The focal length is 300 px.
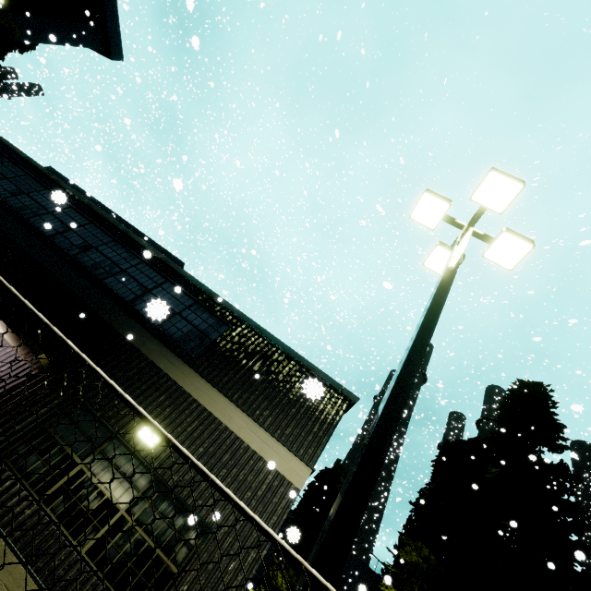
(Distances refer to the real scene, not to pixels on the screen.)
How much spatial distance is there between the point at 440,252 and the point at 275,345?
4.96 m

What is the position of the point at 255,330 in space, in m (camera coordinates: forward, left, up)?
(8.76, 1.19, -1.03)

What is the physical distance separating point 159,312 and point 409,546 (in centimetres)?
920

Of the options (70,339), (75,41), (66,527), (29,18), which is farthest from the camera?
(75,41)

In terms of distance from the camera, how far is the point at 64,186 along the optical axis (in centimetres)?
1107

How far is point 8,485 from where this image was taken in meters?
5.14

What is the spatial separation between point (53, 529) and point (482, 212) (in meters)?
9.76

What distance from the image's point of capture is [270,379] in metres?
7.83

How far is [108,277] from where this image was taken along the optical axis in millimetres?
8984

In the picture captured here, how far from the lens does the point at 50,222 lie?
998 centimetres

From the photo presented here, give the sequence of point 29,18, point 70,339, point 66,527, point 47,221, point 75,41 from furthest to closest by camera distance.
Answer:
point 75,41 → point 29,18 → point 47,221 → point 70,339 → point 66,527

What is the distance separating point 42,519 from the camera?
4957 mm

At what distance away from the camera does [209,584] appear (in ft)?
16.2

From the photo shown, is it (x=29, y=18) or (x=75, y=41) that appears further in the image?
(x=75, y=41)

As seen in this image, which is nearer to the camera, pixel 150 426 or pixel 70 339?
pixel 150 426

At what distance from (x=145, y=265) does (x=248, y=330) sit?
4.19 m

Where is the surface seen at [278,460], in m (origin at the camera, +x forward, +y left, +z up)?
(6.51, 0.38, -3.63)

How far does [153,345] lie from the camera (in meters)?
7.65

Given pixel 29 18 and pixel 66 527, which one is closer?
pixel 66 527

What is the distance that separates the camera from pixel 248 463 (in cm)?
632

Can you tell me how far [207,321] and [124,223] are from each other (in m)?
10.00

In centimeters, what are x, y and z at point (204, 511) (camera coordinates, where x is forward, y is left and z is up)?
(557, 172, -407)

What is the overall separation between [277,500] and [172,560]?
6.62 ft
